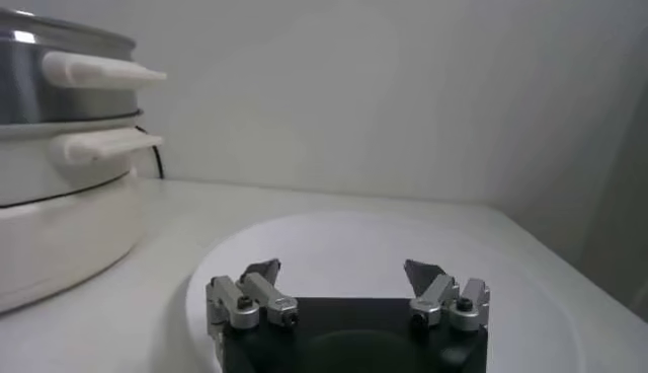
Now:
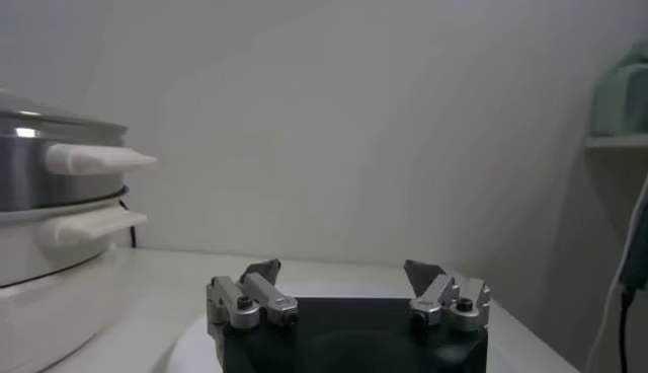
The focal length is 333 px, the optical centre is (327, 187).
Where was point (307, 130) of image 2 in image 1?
[333, 51]
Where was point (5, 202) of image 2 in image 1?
[11, 114]
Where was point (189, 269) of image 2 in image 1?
[214, 199]
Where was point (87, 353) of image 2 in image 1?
[117, 272]
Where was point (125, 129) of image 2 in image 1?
[132, 42]
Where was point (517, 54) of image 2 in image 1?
out of view
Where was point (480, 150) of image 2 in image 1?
[530, 73]
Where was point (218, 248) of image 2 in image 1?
[242, 180]
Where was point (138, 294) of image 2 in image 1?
[164, 221]
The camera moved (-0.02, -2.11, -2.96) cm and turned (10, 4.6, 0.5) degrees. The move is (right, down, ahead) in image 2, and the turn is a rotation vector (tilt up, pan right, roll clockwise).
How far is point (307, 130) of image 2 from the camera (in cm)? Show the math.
In image 1: (333, 51)
Lens distortion: small
Without the rotation = (333, 51) rotated by (-10, -4.6, -0.5) degrees = (306, 115)
Parallax in y = 115 - 130 = -15 px
Pixels from centre = 115 - 187 = -72 px
Depth = (focal length * move down - pixels from centre * move ahead) / parallax = (333 * (-2.11) - (-72) * (-2.96)) / (-15) = (-702.63 - 213.12) / (-15) = -915.75 / (-15) = 61.0 cm
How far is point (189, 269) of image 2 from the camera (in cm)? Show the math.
In image 1: (214, 199)
Lens distortion: small
Without the rotation = (214, 199) rotated by (-10, -4.6, -0.5) degrees = (181, 261)
Parallax in x = 181 - 189 = -8 px, too small to triangulate
Depth: about 55.0 cm
